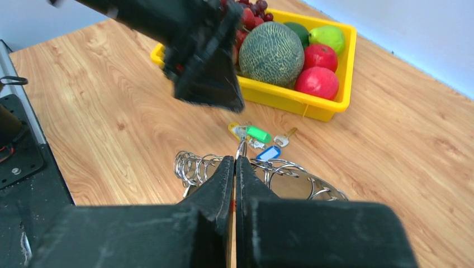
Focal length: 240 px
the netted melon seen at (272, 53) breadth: 11cm.
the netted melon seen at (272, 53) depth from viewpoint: 39cm.
